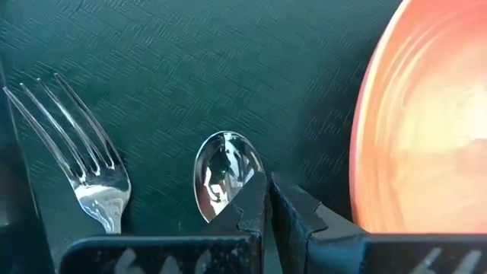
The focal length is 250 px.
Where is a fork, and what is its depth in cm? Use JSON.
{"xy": [97, 175], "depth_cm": 12.7}
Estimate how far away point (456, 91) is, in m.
0.147
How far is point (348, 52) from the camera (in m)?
0.155
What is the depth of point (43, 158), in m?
0.125
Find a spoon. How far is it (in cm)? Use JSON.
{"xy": [227, 160], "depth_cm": 13.3}
